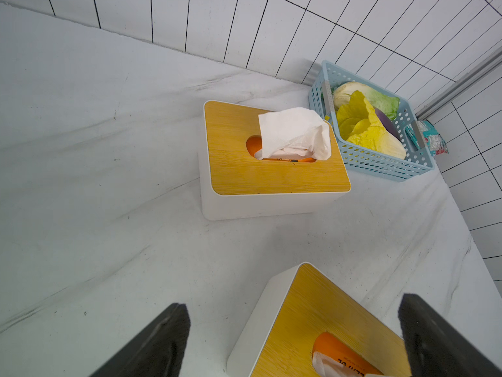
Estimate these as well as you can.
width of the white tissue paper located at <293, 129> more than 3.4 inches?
no
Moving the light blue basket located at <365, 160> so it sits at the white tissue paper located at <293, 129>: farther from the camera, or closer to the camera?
closer
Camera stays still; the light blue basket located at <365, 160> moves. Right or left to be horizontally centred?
left
